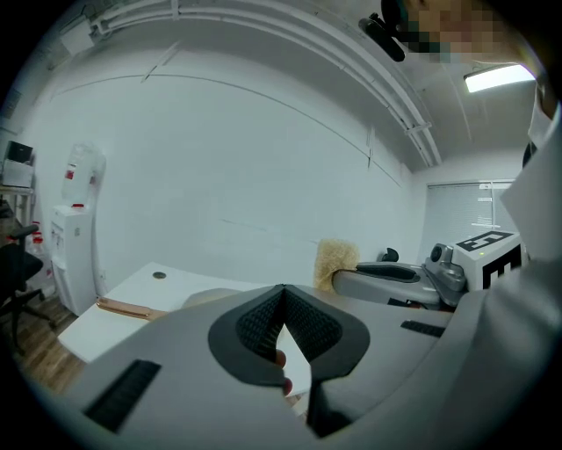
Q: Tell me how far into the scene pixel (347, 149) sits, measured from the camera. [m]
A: 1.342 metres.
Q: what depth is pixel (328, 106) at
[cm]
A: 124.4 centimetres.
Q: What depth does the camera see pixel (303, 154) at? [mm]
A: 1120 millimetres.
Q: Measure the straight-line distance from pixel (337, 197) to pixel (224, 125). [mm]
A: 1213 millimetres.
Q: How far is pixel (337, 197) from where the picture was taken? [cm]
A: 128.2 centimetres.
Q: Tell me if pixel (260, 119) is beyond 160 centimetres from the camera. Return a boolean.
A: False
